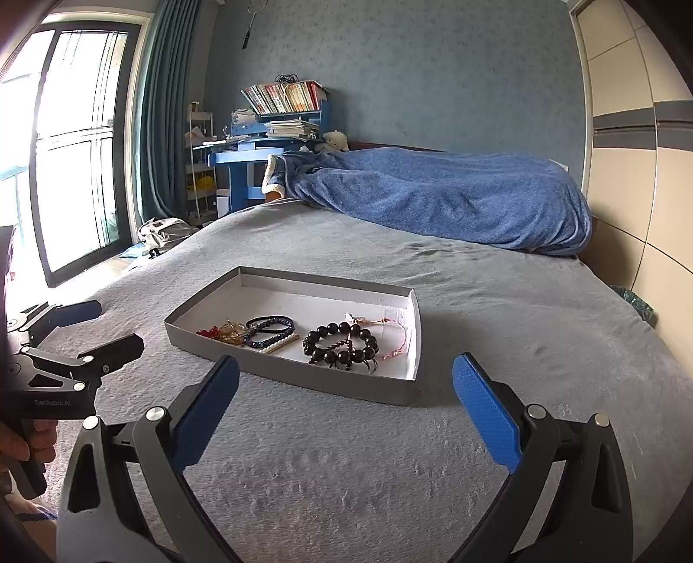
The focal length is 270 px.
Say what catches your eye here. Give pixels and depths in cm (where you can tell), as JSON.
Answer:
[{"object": "window", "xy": [64, 152]}, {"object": "dark bead bracelet", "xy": [340, 344]}, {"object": "rumpled blue blanket", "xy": [433, 195], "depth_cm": 92.6}, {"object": "blue-black beaded band", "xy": [270, 329]}, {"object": "thin pink cord bracelet", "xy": [396, 335]}, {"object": "shallow grey tray", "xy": [208, 303], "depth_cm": 35.7}]

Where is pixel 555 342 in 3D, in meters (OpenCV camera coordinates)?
(0.339, 0.093, 0.319)

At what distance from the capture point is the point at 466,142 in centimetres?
143.6

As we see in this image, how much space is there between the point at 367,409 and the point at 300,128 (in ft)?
4.48

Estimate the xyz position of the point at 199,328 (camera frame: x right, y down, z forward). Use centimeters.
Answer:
(-19.7, 6.0, 32.4)

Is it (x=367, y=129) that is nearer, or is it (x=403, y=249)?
(x=403, y=249)

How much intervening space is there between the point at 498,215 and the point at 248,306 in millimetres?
880

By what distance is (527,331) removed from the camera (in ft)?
1.16

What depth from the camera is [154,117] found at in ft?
4.23

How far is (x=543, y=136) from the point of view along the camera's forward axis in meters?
1.21

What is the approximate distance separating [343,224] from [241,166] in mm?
1433

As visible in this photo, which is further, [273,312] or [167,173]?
[167,173]

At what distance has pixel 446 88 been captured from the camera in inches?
51.90

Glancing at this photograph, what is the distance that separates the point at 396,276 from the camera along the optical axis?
20.64 inches

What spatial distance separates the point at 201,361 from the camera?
268 millimetres

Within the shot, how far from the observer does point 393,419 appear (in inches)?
8.67

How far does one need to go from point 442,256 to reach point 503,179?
56.4cm

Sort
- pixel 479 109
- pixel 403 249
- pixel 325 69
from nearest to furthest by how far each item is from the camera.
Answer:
pixel 403 249 < pixel 479 109 < pixel 325 69
